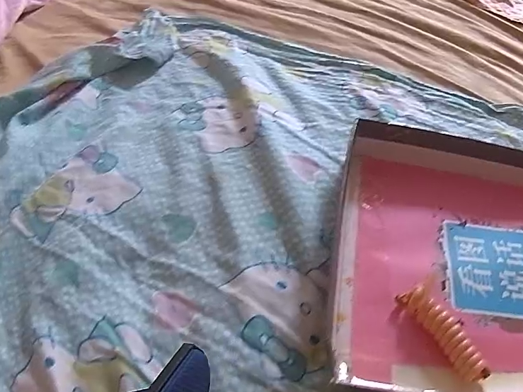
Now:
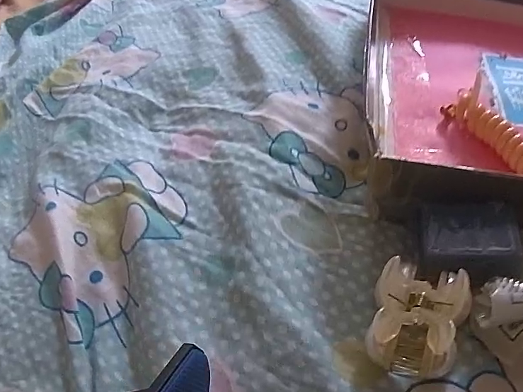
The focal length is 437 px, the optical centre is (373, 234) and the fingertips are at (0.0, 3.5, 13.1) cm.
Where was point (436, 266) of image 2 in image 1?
out of view
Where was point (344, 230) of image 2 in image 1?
out of view
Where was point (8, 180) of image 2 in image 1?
[0, 302]
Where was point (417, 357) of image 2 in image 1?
out of view
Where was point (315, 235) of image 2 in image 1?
out of view
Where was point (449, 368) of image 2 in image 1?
out of view
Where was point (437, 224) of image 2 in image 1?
out of view
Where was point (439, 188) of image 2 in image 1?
out of view
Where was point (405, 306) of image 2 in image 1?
out of view
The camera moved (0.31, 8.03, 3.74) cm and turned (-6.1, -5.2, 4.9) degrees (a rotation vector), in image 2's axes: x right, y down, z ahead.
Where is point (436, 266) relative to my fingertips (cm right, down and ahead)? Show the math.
In image 1: out of view, so can't triangulate
Depth ~ 17.6 cm
Right of the camera = (x - centre x) * depth / focal length = (436 - 373) * 17.6 / 437 = 2.5 cm
Down from the camera = (y - centre y) * depth / focal length = (266 - 234) * 17.6 / 437 = 1.3 cm
Offset = (right, down, depth) - fingertips = (2.5, 1.3, 17.6) - (0.0, 3.5, 13.1) = (2.5, -2.2, 4.5) cm
Would the fingertips close on that exact spot? no
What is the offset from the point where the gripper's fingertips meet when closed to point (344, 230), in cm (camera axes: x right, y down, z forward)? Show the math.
In image 1: out of view, so can't triangulate
Depth ~ 19.8 cm
Right of the camera = (x - centre x) * depth / focal length = (344 - 373) * 19.8 / 437 = -1.3 cm
Down from the camera = (y - centre y) * depth / focal length = (230 - 234) * 19.8 / 437 = -0.2 cm
Offset = (right, down, depth) - fingertips = (-1.3, -0.2, 19.8) - (0.0, 3.5, 13.1) = (-1.3, -3.7, 6.7) cm
Would the fingertips close on that exact spot? no
